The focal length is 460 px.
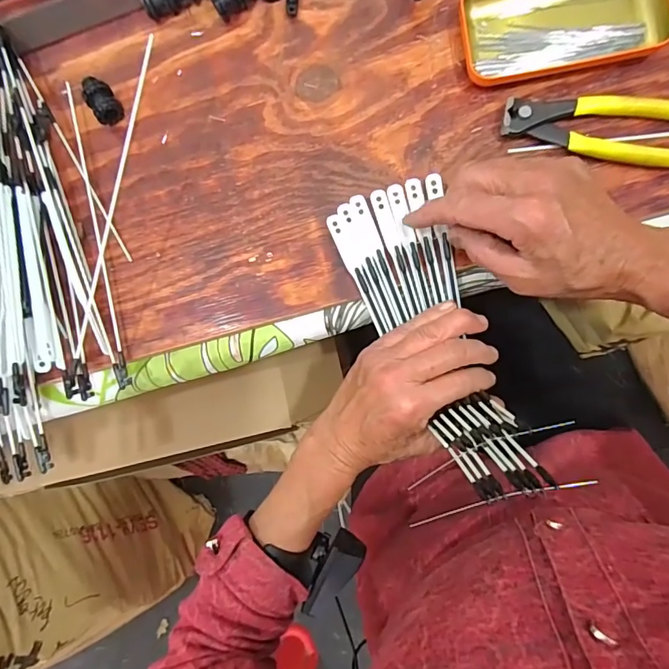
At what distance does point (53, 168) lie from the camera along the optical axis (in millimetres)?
398

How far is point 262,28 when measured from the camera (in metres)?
0.39

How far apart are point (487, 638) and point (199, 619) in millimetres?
223

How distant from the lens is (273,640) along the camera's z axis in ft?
1.14

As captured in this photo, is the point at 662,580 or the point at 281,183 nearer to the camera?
the point at 662,580

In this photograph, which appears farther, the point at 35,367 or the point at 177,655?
the point at 35,367

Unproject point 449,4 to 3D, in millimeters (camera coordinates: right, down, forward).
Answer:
(93, -266, 374)

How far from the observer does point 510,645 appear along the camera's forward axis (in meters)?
0.21

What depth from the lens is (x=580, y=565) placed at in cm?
24.1

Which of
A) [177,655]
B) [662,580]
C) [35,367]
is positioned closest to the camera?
[662,580]

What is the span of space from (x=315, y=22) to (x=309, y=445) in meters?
0.35

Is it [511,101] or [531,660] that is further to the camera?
[511,101]

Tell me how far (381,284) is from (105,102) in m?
0.28

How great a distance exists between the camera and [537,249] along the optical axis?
0.28 m

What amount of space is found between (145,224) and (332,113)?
0.18 m

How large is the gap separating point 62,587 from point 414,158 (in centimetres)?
79.2

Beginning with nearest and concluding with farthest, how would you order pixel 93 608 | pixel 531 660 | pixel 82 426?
pixel 531 660 → pixel 82 426 → pixel 93 608

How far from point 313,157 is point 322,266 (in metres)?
0.09

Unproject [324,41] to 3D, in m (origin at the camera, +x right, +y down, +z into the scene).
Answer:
(-0.008, -0.244, 0.384)

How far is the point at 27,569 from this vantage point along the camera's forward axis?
26.11 inches

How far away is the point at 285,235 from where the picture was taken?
0.37 metres

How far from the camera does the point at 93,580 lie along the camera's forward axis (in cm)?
75.6

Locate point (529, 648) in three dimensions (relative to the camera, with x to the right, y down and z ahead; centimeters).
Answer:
(8.8, 14.2, 20.9)
